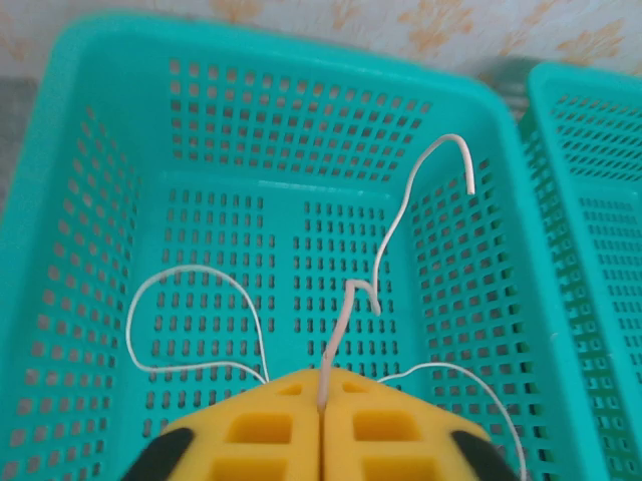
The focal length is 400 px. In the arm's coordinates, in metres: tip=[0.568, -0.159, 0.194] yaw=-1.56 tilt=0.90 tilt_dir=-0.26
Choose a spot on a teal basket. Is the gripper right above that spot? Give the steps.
Teal basket: pixel (91, 150)
Spot straight below the gripper: (239, 402)
Gap right in the image ≈ -0.091 m
Gap up in the image ≈ 0.116 m
Image right, in the arm's axes = (cos(yaw), sin(yaw)) = (cos(-1.56), sin(-1.56)) = (0.011, -1.000)
Image up, in the arm's axes = (-sin(yaw), cos(yaw)) = (1.000, 0.011)
Move = gap right * image right + gap up * image up = -0.091 * (0.011, -1.000) + 0.116 * (1.000, 0.011) = (0.115, 0.092) m
Goal = tip + move = (0.568, -0.159) + (0.115, 0.092) = (0.683, -0.067) m
Length of the move = sqrt(0.115^2 + 0.092^2) = 0.147 m
Lined up (within 0.02 m)? 0.147 >= 0.02, so no
